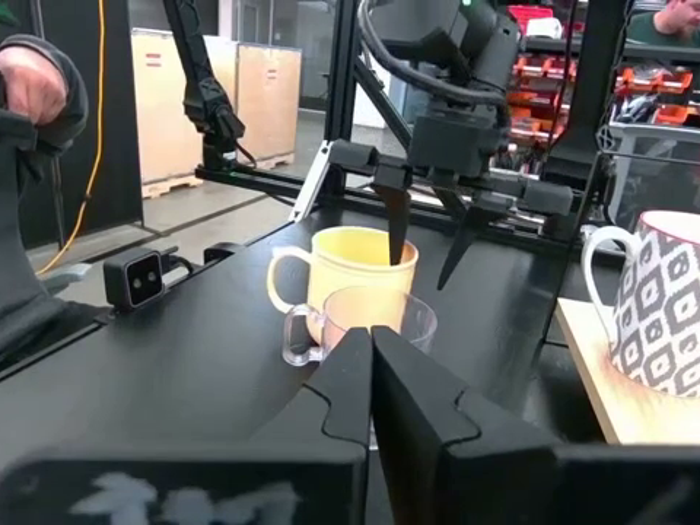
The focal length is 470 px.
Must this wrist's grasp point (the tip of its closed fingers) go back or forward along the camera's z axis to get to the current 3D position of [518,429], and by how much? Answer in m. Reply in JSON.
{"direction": "back", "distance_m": 0.047}

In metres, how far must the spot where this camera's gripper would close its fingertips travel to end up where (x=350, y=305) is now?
0.224

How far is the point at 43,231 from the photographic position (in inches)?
85.89

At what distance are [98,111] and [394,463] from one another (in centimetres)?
267.0

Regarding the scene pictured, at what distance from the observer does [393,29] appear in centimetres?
30.5

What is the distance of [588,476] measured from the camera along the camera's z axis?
0.036m

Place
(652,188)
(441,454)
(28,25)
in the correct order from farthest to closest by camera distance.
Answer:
(28,25) → (652,188) → (441,454)

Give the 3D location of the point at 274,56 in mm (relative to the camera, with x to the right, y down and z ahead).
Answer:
(-551, -1499, 3397)

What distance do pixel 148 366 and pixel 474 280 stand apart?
380 mm

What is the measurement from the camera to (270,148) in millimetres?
3609

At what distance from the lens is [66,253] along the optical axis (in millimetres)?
2274

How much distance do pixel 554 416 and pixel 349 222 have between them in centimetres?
42.4

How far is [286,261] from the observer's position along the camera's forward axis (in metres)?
0.557

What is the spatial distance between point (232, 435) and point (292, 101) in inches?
142.26

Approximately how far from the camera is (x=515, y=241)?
69.6cm

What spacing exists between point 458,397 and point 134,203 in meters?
2.903

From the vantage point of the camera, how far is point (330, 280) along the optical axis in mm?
357

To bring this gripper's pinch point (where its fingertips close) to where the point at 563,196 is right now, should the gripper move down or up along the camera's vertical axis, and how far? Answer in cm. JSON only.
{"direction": "up", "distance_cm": 6.6}

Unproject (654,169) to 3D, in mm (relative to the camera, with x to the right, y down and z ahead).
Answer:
(748, -229, 1204)

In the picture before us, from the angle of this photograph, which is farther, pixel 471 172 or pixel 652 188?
pixel 652 188

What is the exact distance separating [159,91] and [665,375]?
3167 mm

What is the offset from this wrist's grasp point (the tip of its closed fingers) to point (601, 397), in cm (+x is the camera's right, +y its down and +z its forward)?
(15.5, 6.7, 19.7)

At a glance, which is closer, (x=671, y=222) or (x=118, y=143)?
(x=671, y=222)

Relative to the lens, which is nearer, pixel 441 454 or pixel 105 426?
pixel 441 454

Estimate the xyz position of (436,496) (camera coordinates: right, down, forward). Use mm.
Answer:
(11, 31, 62)

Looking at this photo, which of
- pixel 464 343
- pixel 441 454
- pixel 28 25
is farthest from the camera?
pixel 28 25

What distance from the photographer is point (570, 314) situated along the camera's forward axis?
0.413 metres
